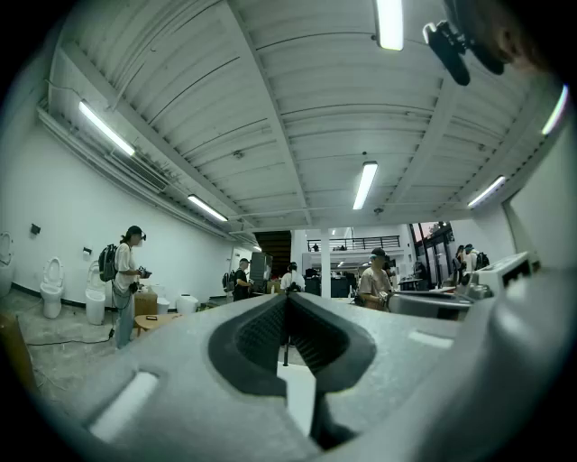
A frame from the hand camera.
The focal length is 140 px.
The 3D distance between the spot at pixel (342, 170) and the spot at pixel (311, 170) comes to 0.50 m.
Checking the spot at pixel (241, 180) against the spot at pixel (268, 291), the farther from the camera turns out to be the spot at pixel (268, 291).
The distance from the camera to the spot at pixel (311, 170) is 2.07 m.
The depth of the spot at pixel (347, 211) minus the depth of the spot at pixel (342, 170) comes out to 1.23 m.
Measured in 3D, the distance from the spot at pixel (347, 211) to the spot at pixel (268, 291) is 2.87 m.
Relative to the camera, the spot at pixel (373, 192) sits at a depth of 2.45 m.
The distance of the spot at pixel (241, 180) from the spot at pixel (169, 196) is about 2.24 m.
